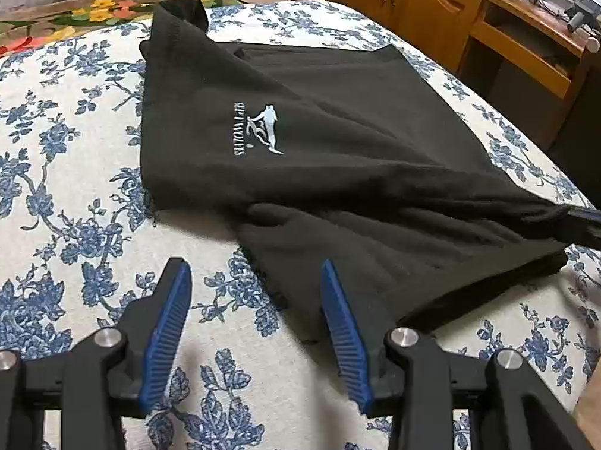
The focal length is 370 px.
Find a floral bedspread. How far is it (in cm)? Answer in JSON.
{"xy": [9, 230], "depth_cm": 16.8}
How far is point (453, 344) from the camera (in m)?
0.145
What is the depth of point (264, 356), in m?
0.140
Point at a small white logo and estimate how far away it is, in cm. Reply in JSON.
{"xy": [260, 125], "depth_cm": 20.2}
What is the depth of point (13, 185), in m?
0.189
